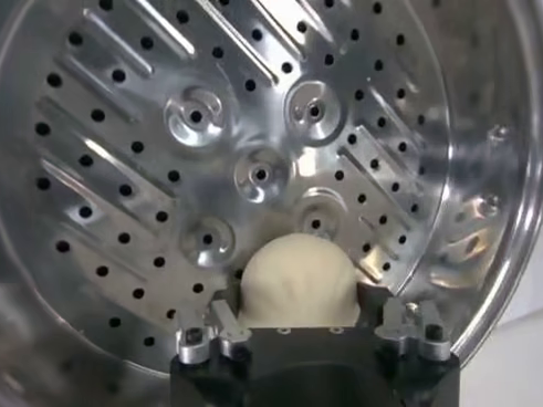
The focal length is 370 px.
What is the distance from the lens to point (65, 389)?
18.0 cm

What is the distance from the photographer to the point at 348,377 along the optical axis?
0.432 ft

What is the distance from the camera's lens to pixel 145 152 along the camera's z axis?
0.668ft

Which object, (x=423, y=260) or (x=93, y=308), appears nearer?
(x=93, y=308)

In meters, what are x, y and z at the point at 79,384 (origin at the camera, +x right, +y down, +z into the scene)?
(-0.100, 0.094, 0.189)

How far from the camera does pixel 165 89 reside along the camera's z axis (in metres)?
0.199

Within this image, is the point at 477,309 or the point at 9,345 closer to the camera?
the point at 9,345

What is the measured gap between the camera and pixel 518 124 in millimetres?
207

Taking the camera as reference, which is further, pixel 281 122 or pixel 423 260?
pixel 423 260

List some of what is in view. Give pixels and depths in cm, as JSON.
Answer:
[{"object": "bun", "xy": [300, 282], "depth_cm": 21.6}, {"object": "tray", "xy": [149, 166], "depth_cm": 20.5}]

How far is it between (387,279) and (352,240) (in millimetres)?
48

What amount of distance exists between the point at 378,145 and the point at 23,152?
20.5cm

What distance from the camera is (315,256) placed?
0.224 meters

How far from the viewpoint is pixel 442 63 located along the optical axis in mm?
239

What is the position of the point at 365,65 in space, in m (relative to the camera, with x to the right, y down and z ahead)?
(0.060, -0.087, 0.230)

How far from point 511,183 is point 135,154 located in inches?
8.76

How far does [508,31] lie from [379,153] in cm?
9.6

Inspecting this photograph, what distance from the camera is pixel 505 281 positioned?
20.9 centimetres
